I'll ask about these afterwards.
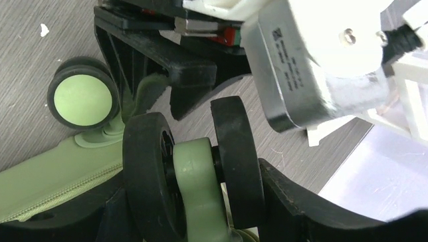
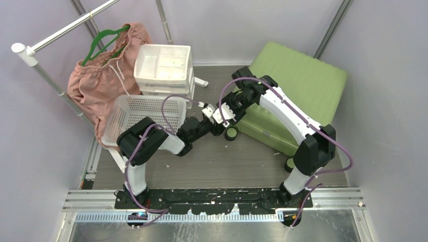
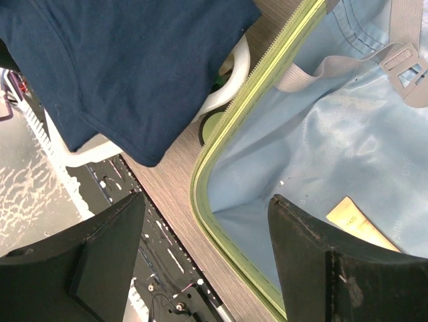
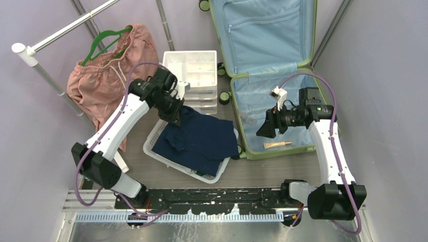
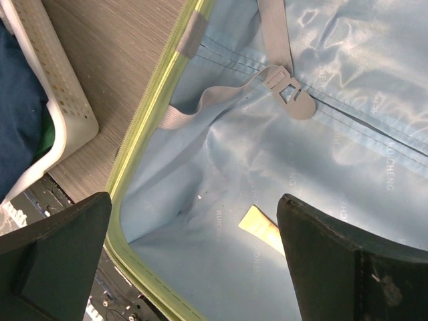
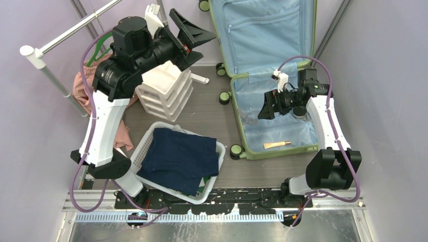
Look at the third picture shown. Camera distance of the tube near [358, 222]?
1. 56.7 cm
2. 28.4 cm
2.
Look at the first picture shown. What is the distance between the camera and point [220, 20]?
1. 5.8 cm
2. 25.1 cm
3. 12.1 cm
3.
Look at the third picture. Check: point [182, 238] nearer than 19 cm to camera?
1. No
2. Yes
1.
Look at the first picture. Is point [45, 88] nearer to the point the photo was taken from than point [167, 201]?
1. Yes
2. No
2.
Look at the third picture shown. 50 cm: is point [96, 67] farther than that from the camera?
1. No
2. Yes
1.
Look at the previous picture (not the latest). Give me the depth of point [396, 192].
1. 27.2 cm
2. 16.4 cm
1.
